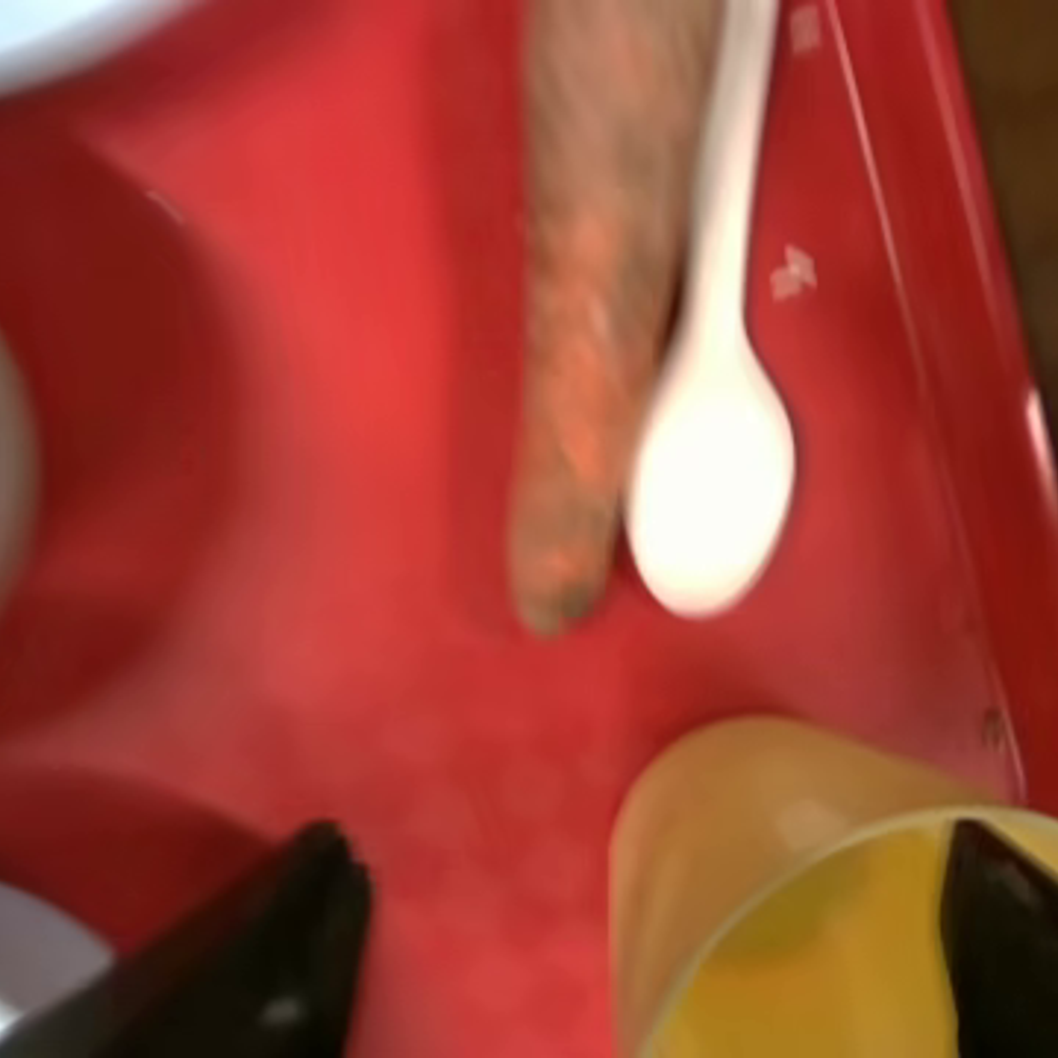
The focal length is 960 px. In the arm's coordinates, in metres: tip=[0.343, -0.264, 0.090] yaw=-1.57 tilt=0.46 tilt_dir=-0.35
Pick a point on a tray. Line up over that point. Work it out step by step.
Tray: pixel (224, 218)
Spot straight below the gripper: (568, 694)
Offset right in the picture ≈ -0.062 m
Offset up in the picture ≈ 0.087 m
Picture right, in the arm's axes = (cos(yaw), sin(yaw)) = (cos(-1.57), sin(-1.57)) = (0.001, -1.000)
Picture up, in the arm's axes = (-sin(yaw), cos(yaw)) = (1.000, 0.001)
Move = offset right × picture right + offset up × picture up = -0.062 × (0.001, -1.000) + 0.087 × (1.000, 0.001) = (0.087, 0.062) m
New position = tip + move = (0.343, -0.264) + (0.087, 0.062) = (0.430, -0.202) m
Length of the move = √(0.087² + 0.062²) = 0.107 m
Lined up already (within 0.02 m)? 0.107 ≥ 0.02, so no
